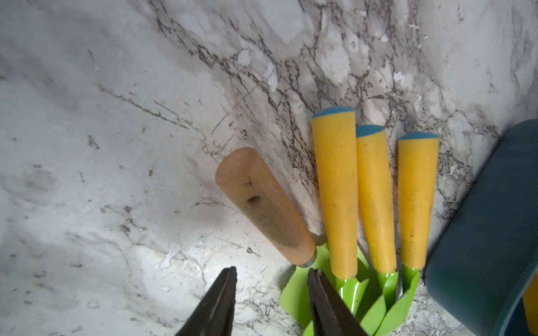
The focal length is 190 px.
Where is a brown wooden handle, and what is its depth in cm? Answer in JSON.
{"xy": [251, 186], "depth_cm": 7.8}
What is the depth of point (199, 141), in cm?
10.4
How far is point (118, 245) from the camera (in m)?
0.100
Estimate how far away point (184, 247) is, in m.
0.113
